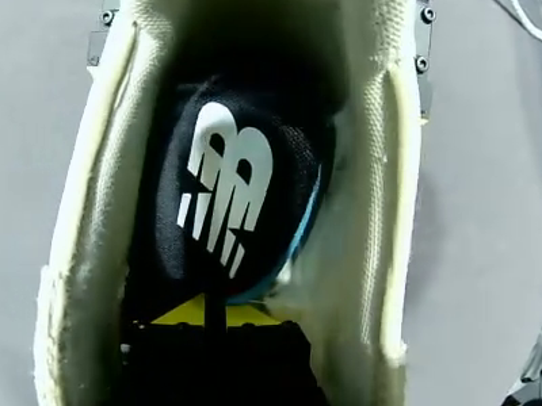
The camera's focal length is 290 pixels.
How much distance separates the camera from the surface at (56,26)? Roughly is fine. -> Maybe 0.11 m.
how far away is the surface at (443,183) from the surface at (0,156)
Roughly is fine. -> Roughly 0.27 m in a straight line.
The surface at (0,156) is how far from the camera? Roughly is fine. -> About 0.12 m from the camera.
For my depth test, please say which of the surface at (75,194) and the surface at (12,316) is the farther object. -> The surface at (12,316) is the farther one.
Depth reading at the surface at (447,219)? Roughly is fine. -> It's 0.15 m away.
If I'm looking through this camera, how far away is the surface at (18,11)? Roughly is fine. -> I'd estimate 0.11 m.
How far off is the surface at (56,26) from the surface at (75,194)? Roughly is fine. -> 0.15 m
